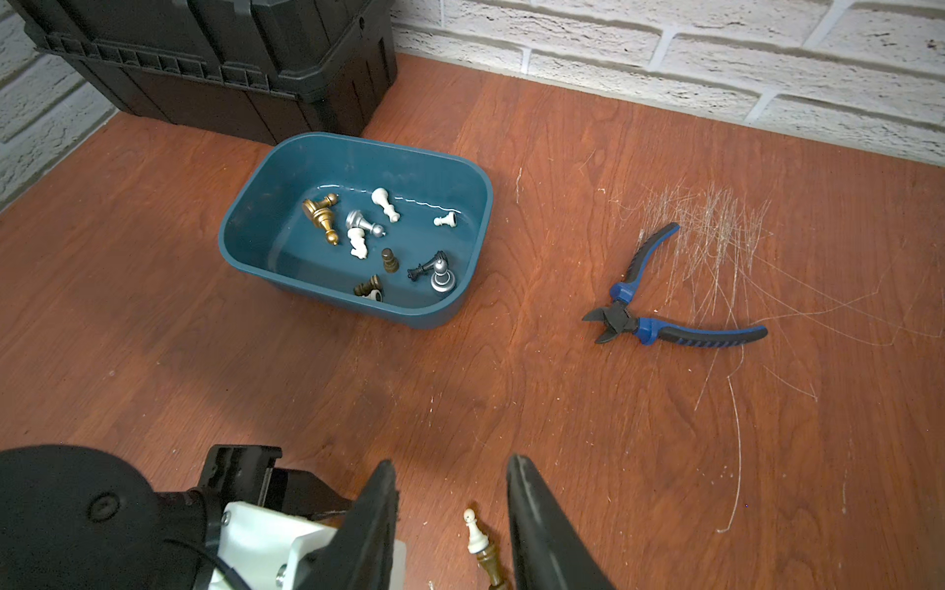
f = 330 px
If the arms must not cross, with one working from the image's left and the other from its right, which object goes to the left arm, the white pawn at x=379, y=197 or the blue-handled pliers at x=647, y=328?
the white pawn
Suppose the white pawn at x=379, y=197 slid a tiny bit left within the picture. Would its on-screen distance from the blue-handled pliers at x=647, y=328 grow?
yes
